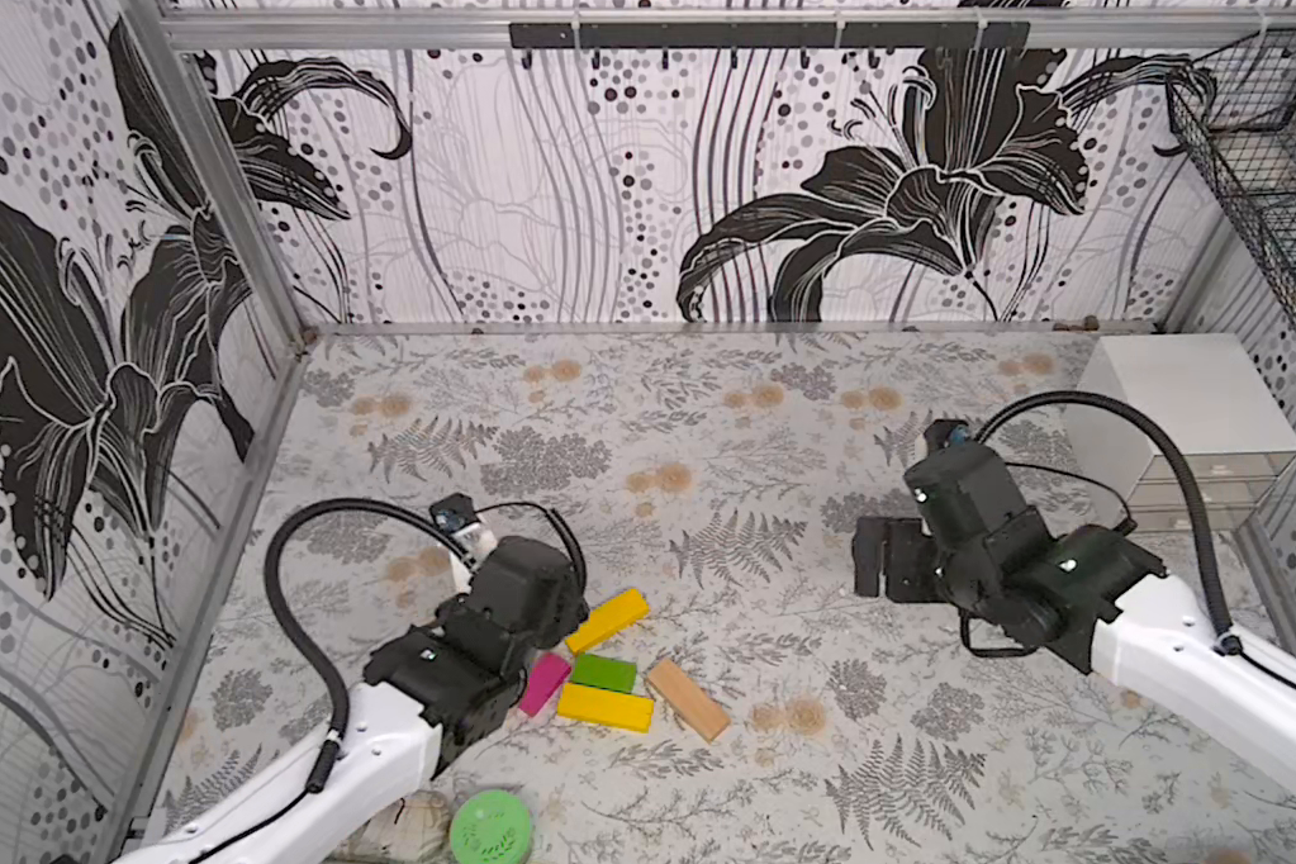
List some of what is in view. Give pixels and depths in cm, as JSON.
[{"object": "green round lid", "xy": [490, 832], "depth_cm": 79.1}]
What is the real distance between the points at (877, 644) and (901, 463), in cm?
23.5
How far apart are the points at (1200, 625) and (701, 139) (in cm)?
74.9
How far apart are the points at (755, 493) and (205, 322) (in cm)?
66.5
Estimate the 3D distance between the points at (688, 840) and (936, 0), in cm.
85.0
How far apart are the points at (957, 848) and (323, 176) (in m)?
0.979
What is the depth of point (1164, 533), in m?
1.032
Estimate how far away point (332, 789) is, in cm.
50.4
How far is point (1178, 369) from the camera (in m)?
0.999
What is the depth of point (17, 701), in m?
0.778
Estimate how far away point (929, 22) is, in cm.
93.0
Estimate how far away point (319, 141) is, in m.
1.054
